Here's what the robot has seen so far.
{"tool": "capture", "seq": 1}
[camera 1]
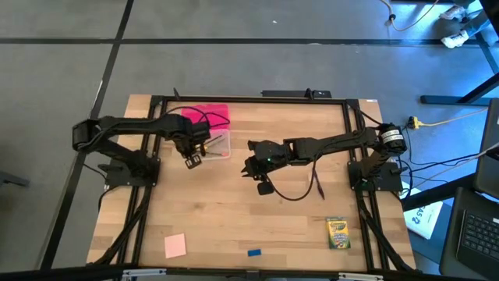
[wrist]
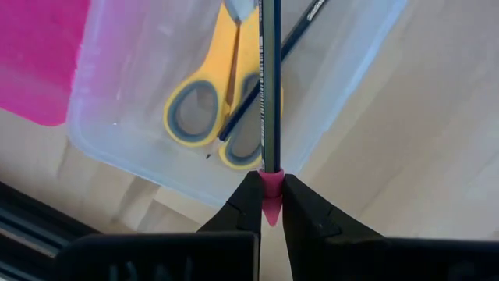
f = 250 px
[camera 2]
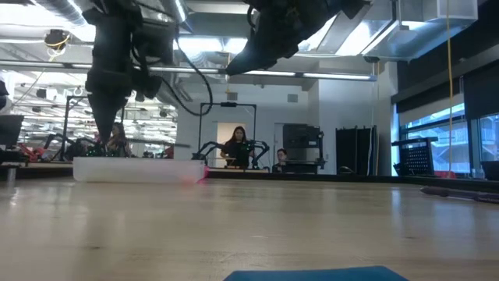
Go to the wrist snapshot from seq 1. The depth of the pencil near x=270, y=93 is 9.1cm.
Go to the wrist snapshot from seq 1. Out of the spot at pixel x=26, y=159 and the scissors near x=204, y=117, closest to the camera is the scissors near x=204, y=117.
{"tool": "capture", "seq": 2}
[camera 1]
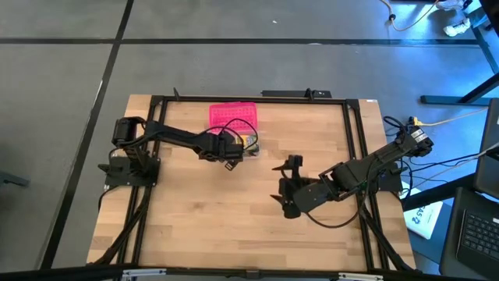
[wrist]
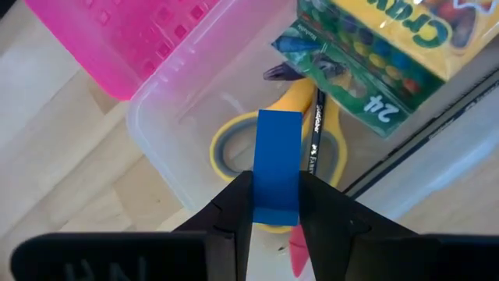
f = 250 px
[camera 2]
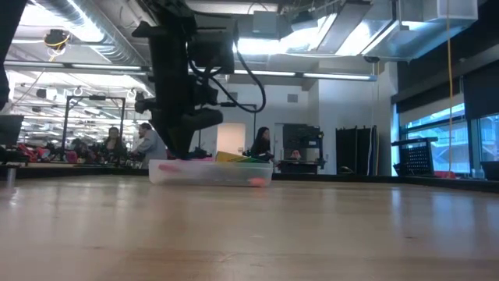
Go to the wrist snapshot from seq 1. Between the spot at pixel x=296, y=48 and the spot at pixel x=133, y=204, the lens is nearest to the spot at pixel x=296, y=48.
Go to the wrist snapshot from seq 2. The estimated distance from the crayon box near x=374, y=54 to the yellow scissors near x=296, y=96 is 5.0cm.
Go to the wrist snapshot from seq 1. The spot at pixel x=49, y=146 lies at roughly 19.2cm from the camera.
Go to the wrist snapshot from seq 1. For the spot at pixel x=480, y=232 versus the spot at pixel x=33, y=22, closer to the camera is the spot at pixel x=33, y=22.
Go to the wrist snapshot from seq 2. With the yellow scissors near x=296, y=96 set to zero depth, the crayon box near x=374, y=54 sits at -4.3cm.
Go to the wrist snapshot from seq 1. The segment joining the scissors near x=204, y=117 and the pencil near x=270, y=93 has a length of 8.8cm.
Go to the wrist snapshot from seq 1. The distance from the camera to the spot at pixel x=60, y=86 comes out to 17.5cm.
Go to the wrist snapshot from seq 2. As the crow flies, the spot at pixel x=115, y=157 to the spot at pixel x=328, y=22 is 16.8cm.
